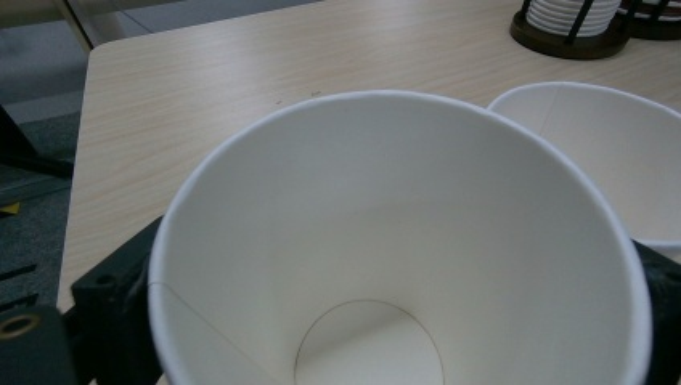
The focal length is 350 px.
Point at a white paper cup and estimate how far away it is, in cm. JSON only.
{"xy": [394, 247], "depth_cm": 12.6}
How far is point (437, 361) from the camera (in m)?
0.131
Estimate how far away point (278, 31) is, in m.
0.385
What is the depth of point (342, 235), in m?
0.119
